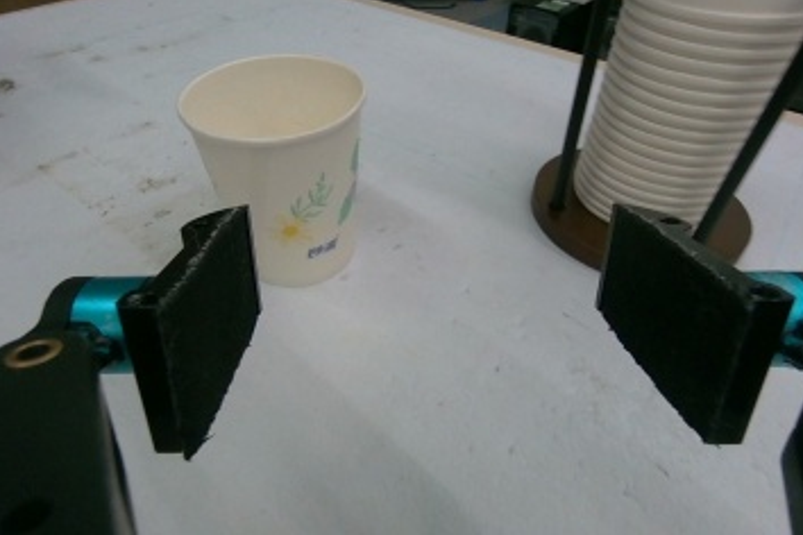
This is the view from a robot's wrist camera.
the white paper cup at pixel (271, 107) span across: 2.2 in.
the white paper cup at pixel (271, 107) tip-to-tip length: 3.8 in.
range to the white paper cup at pixel (271, 107): 8.6 in.
